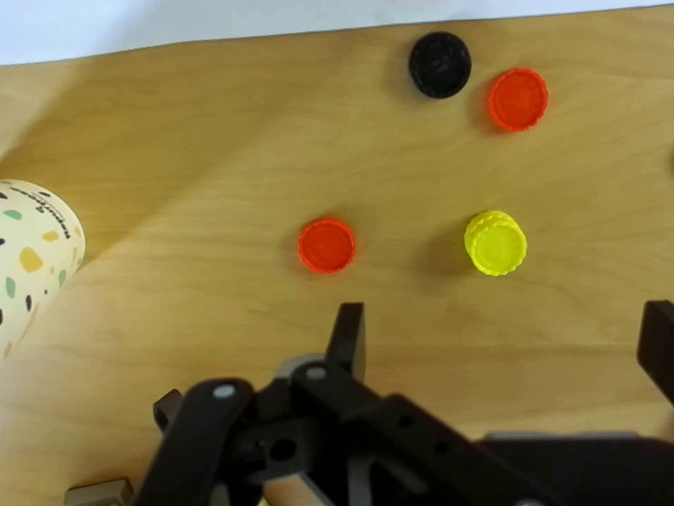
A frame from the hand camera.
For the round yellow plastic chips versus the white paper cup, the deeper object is the round yellow plastic chips.
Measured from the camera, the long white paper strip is 10 inches away.
